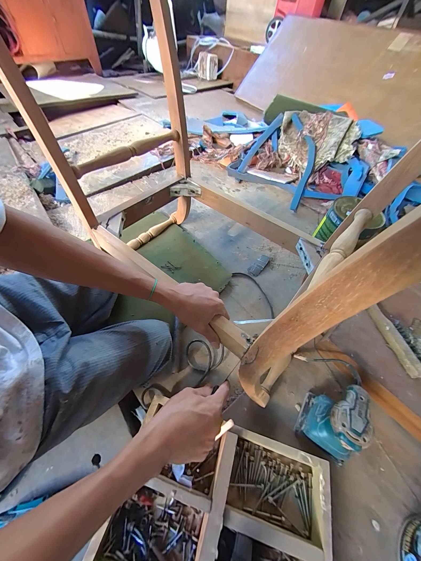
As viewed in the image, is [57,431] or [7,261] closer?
[7,261]

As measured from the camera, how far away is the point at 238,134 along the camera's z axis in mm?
1255

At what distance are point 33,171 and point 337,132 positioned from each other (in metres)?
1.47

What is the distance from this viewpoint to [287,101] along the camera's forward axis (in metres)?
1.21

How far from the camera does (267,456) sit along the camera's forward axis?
45.1 centimetres

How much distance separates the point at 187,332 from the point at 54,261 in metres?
0.41

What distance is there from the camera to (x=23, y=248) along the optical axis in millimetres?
261

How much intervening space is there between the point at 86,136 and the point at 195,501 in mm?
1728

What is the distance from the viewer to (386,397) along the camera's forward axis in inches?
19.96

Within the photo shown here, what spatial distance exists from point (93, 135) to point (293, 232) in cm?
139.8

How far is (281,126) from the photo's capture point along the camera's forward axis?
1153mm

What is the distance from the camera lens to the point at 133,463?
0.23m

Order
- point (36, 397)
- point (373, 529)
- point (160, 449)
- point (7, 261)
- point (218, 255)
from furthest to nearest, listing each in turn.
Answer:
point (218, 255)
point (373, 529)
point (36, 397)
point (7, 261)
point (160, 449)

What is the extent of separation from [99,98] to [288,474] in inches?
100.08

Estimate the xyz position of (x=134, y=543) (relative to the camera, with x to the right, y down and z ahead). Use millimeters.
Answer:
(-129, 445, 358)

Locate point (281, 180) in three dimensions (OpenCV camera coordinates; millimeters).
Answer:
(369, -522, 1105)

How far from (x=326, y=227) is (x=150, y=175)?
0.85 meters

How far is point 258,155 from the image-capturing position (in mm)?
1142

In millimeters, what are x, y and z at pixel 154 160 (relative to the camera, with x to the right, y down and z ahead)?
(-299, -641, 1128)

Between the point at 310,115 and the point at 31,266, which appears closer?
the point at 31,266

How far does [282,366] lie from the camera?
1.777 feet

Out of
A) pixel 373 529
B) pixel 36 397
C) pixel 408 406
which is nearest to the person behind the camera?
pixel 36 397

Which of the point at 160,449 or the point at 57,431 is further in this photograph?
the point at 57,431
